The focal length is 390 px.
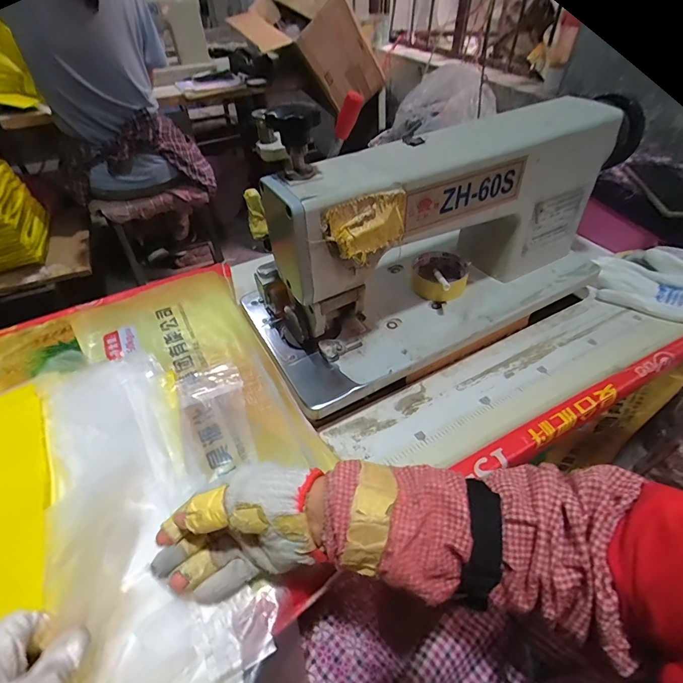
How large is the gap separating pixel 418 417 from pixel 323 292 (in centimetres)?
19.4

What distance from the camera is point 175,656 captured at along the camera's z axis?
28.8 centimetres

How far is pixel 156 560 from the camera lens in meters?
0.30

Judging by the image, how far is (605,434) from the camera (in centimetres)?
75.1

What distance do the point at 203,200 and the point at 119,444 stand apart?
51.85 inches

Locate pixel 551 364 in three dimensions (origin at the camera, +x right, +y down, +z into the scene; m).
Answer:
(0.286, 0.032, 0.531)

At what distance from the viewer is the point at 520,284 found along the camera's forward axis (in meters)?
0.56

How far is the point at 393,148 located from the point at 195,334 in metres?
0.35

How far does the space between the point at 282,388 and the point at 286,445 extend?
3.01 inches

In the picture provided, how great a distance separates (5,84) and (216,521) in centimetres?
200.1

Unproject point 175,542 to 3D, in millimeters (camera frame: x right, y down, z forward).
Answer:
(-132, 160, 311)

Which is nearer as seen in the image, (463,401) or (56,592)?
(56,592)

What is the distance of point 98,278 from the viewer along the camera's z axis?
1797 mm

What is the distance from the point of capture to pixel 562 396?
1.622 feet

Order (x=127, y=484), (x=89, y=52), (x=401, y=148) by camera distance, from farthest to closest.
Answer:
(x=89, y=52)
(x=401, y=148)
(x=127, y=484)

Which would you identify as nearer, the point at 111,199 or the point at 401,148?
the point at 401,148

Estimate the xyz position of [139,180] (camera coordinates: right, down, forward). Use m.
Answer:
(-0.707, -0.566, 1.369)

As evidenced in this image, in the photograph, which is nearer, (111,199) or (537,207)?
(537,207)

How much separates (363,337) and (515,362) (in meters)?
0.21

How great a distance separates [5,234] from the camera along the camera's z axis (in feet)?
4.50

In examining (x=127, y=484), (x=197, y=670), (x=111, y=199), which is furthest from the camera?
(x=111, y=199)

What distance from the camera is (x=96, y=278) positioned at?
1.80m

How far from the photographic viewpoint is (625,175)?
704mm
